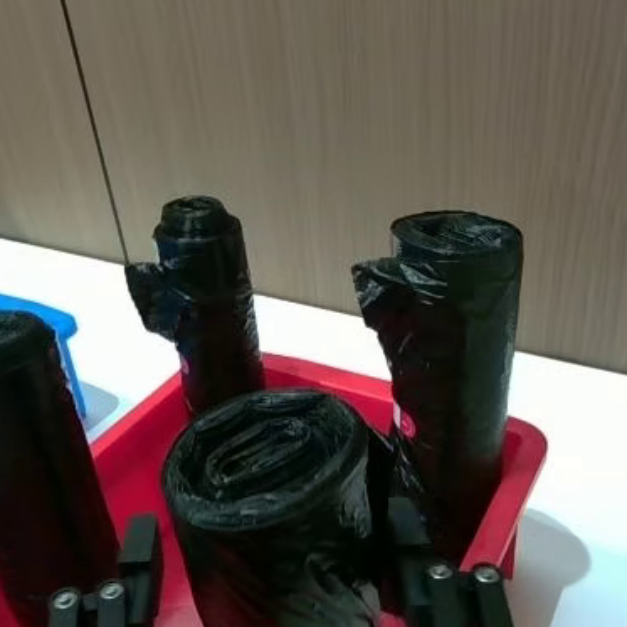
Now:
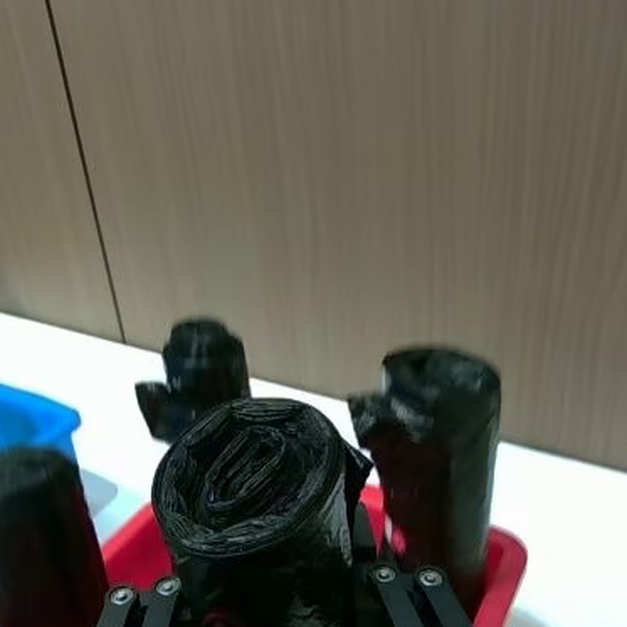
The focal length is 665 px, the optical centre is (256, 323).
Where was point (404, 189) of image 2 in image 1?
[418, 76]
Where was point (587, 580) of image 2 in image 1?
[608, 484]
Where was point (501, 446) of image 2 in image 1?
[519, 353]
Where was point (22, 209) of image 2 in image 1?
[19, 125]
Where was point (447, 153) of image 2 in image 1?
[466, 32]
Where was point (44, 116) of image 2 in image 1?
[37, 20]
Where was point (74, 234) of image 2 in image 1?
[73, 149]
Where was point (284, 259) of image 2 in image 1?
[291, 164]
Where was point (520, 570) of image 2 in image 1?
[539, 461]
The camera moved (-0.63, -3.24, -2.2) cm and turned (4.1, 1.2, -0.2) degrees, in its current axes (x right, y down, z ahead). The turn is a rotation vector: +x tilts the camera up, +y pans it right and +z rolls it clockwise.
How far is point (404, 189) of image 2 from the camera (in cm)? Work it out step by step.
Match in image 1: (418, 76)
Lens distortion: small
Corrected for the turn = (418, 76) rotated by (-4.1, -1.2, 0.2) degrees = (400, 130)
Disparity in y = 130 - 189 = -59 px
Pixels from centre = 130 - 323 = -193 px
Depth = (focal length * move down - pixels from centre * move ahead) / disparity = (665 * (-3.24) - (-193) * (-2.2)) / (-59) = (-2154.6 - 424.6) / (-59) = -2579.2 / (-59) = 43.7 cm
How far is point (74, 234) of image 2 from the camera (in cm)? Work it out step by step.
Match in image 1: (73, 149)
Lens distortion: small
Corrected for the turn = (73, 149) rotated by (-4.1, -1.2, 0.2) degrees = (62, 197)
Disparity in y = 197 - 234 = -37 px
Pixels from centre = 197 - 323 = -126 px
Depth = (focal length * move down - pixels from centre * move ahead) / disparity = (665 * (-3.24) - (-126) * (-2.2)) / (-37) = (-2154.6 - 277.2) / (-37) = -2431.8 / (-37) = 65.7 cm
